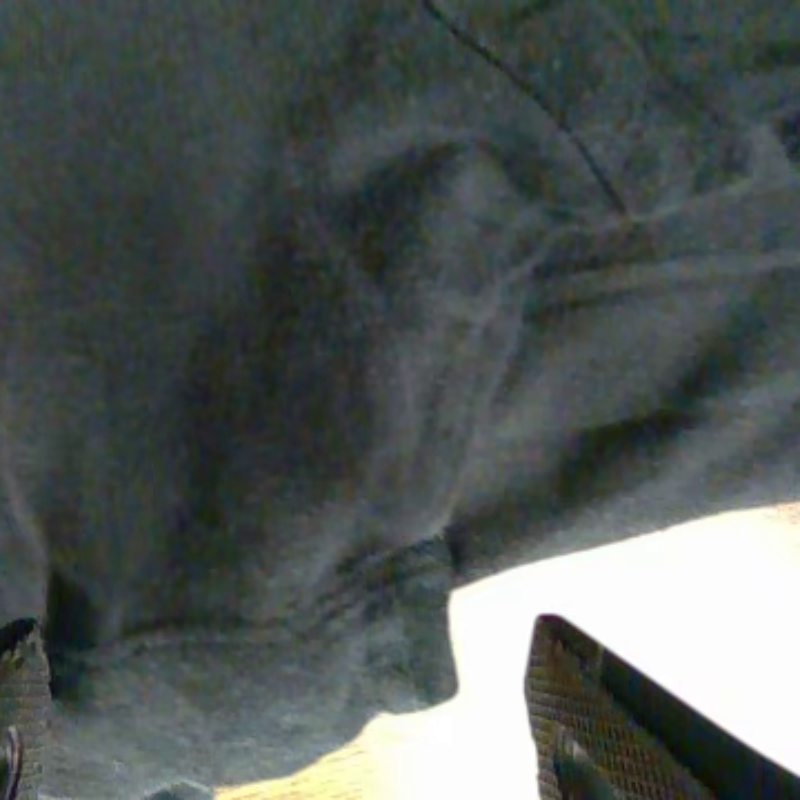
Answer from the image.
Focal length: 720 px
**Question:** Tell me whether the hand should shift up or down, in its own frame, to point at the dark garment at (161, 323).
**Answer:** Go up.

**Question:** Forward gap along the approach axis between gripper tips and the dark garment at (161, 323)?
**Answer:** The dark garment at (161, 323) is 0.03 m ahead.

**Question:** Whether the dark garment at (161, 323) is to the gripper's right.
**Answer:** No.

